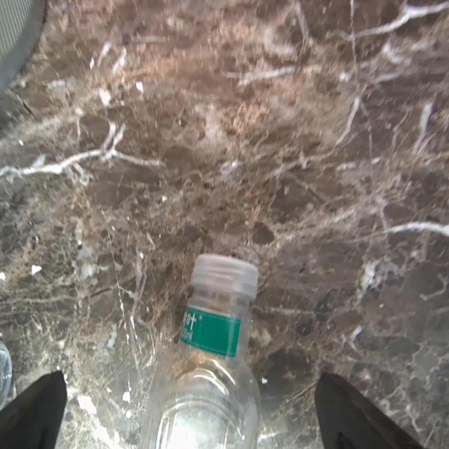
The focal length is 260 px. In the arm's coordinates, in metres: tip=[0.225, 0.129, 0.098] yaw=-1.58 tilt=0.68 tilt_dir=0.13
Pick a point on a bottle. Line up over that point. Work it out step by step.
Bottle: at (200, 421)
Spot straight below the gripper: (194, 359)
Error right in the image ≈ 0.003 m
Error up in the image ≈ -0.025 m
Image right, in the arm's axes = (cos(yaw), sin(yaw)) = (cos(-1.58), sin(-1.58)) = (-0.009, -1.000)
Image up, in the arm's axes = (-sin(yaw), cos(yaw)) = (1.000, -0.009)
Move = error right · image right + error up · image up = 0.003 · (-0.009, -1.000) + (-0.025) · (1.000, -0.009) = (-0.025, -0.003) m
New position = tip + move = (0.225, 0.129) + (-0.025, -0.003) = (0.200, 0.126) m
Length of the move = √((-0.025)² + (-0.003)²) = 0.025 m
Lined up before the move (within 0.02 m)? 0.025 ≥ 0.02, so no
